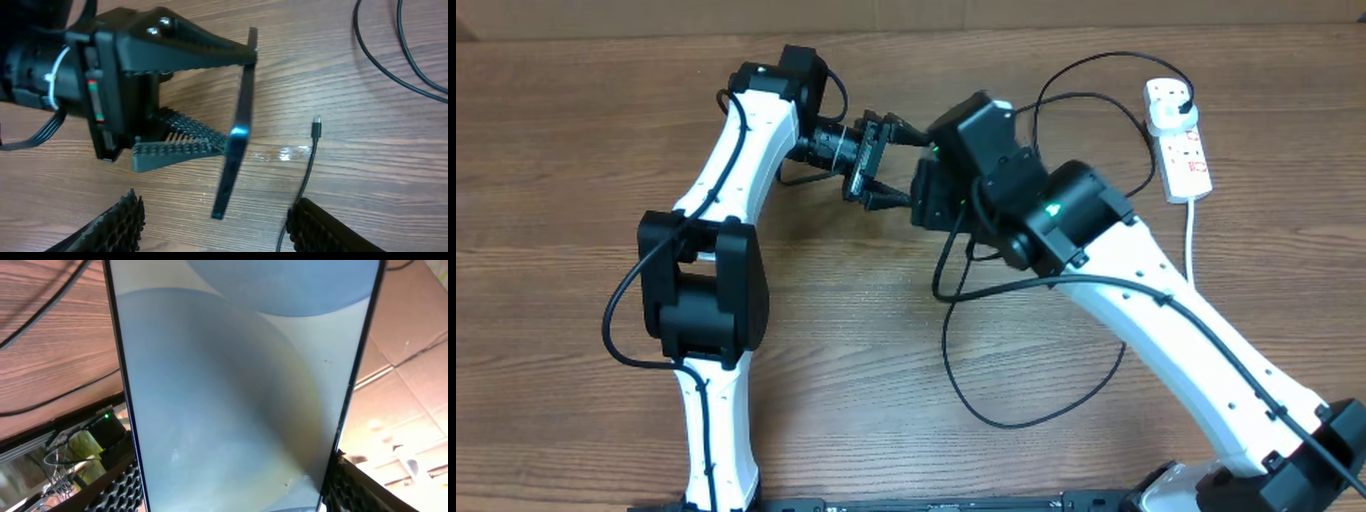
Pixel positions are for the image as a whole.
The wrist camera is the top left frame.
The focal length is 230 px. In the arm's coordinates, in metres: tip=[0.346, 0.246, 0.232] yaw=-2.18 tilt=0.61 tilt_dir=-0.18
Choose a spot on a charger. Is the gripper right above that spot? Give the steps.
Charger: at (312, 151)
Where the gripper would land: (269, 169)
Gap right in the image ~ 0.058 m
Gap up in the image ~ 0.026 m
Image right, in the arm's axes = (cos(yaw), sin(yaw)) = (cos(-2.18), sin(-2.18)) = (-0.572, -0.820)
Image up, in the arm's axes = (-sin(yaw), cos(yaw)) = (0.820, -0.572)
Move = gap right * image right + gap up * image up = 0.058 * (-0.572, -0.820) + 0.026 * (0.820, -0.572) = (-0.012, -0.062) m
New position = tip + move = (0.346, 0.246) + (-0.012, -0.062) = (0.334, 0.184) m
Distance to move = sqrt((-0.012)**2 + (-0.062)**2) = 0.063 m
Lined up (within 0.02 m)? 0.063 >= 0.02, so no
